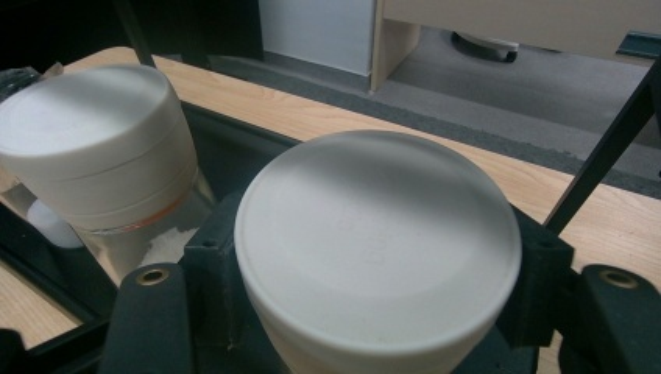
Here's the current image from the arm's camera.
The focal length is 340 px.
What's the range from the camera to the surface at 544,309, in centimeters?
I'd say 7.2 cm.
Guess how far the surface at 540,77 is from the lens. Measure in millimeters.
Close to 1804 mm.
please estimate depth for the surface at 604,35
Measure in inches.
Maybe 42.8 in.
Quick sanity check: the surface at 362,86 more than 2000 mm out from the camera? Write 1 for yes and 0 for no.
0
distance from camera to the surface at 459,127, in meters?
Looks like 1.479 m.
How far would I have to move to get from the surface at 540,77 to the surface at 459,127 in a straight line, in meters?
About 0.726 m.
